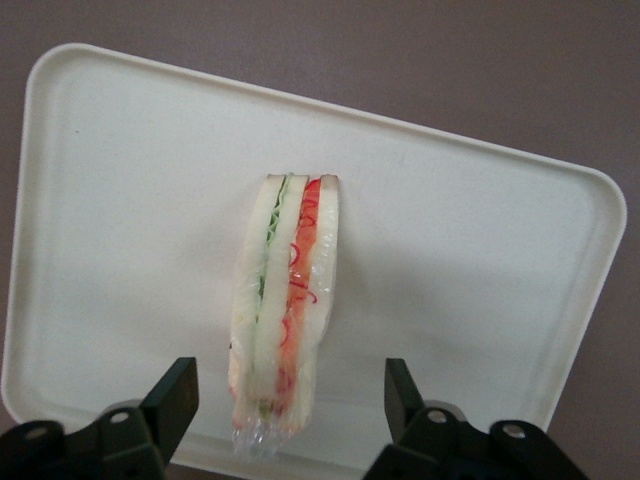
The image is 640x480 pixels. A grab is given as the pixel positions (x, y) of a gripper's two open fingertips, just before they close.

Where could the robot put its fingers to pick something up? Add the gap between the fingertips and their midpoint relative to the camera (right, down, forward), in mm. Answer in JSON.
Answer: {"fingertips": [[213, 292], [352, 299]], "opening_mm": 75, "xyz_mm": [-21, 27, 208]}

